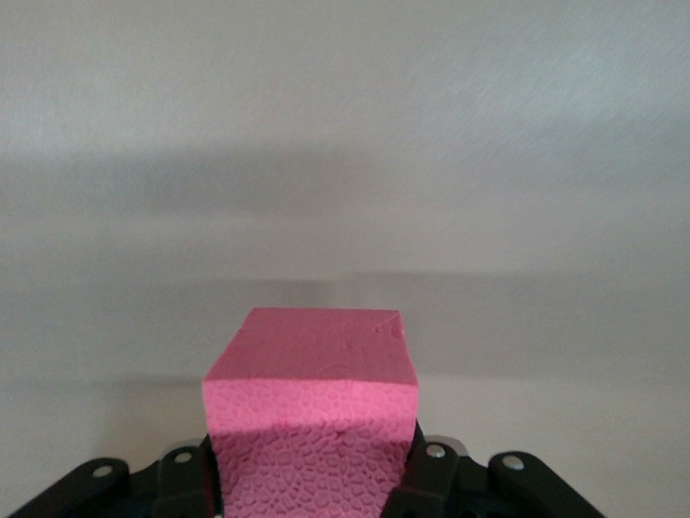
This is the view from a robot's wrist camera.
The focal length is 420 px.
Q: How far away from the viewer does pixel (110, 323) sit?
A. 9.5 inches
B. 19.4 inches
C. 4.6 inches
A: A.
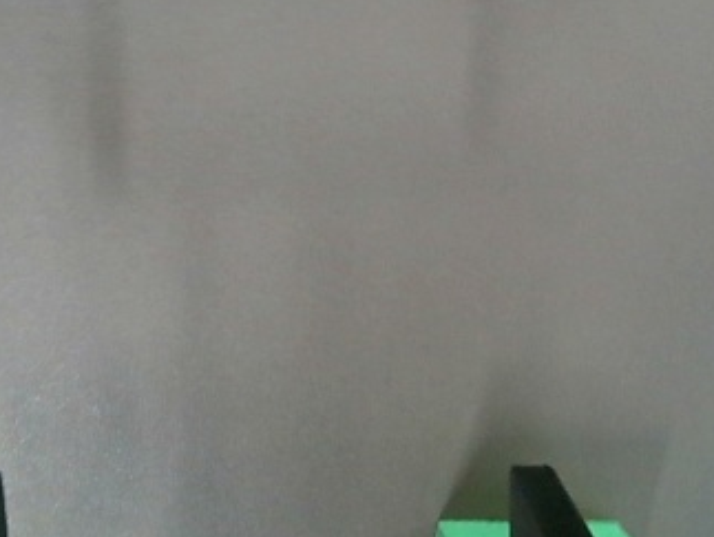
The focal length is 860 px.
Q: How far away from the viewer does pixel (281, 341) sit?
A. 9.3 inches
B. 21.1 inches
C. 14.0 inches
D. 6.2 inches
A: A.
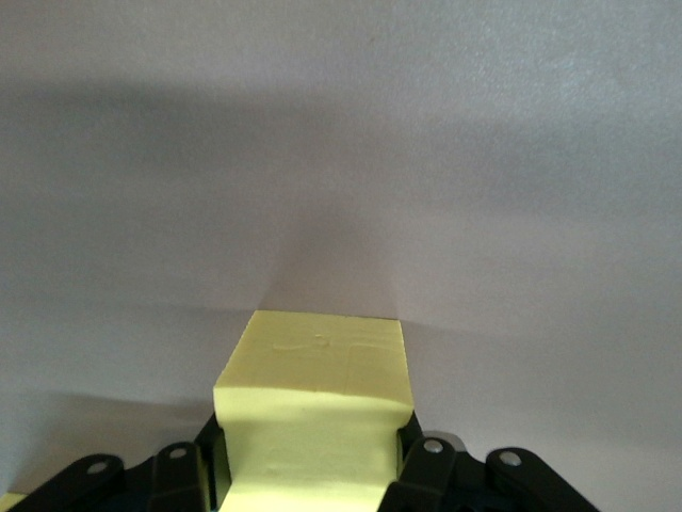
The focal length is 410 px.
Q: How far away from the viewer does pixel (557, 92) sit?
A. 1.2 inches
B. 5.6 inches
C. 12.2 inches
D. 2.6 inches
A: B.
